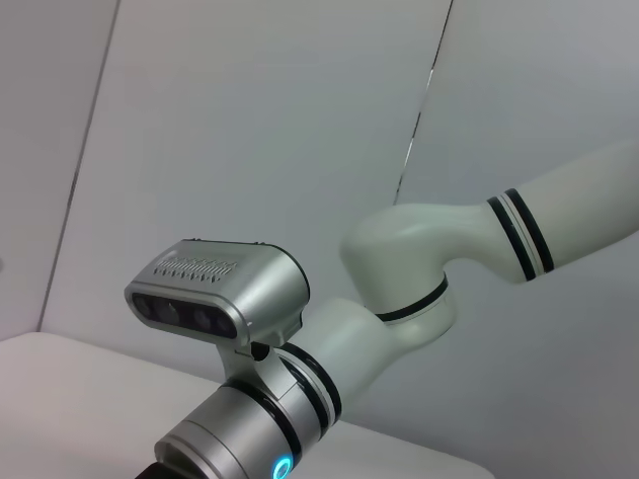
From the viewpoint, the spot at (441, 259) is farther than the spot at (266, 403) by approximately 7.2 centimetres.
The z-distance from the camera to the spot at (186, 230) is 76.7 centimetres.
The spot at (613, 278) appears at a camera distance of 71.6 centimetres.
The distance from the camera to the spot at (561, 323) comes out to 72.5 centimetres.
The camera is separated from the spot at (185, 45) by 75.3 centimetres.
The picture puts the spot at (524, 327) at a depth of 73.1 centimetres.
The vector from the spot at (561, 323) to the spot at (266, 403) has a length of 48.8 centimetres.
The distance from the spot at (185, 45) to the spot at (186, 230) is 22.5 centimetres.
